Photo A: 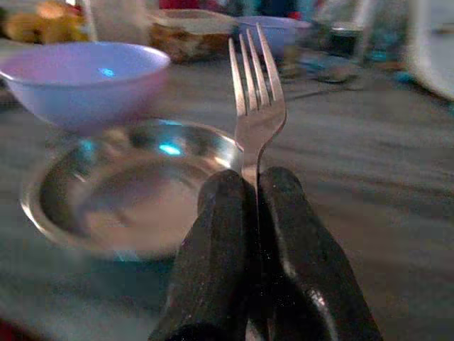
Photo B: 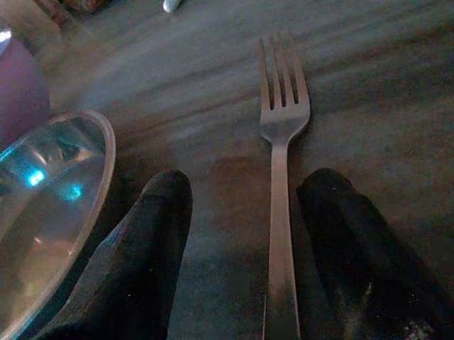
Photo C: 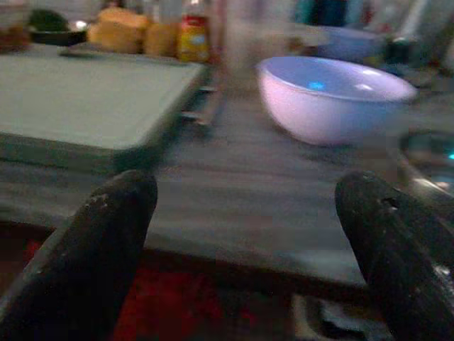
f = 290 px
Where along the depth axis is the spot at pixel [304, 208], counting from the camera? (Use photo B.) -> 0.096 meters.
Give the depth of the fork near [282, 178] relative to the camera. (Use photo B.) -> 0.116 meters.
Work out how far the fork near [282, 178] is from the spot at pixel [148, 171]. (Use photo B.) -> 0.085 meters.
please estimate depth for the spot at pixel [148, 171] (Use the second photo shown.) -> 0.167 meters.
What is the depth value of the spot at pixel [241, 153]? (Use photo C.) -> 0.259 meters.
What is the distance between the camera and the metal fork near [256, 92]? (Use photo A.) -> 0.135 meters.
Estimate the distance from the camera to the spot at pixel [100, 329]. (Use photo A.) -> 0.142 meters.
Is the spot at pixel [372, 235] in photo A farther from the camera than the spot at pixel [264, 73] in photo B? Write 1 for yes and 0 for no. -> 1
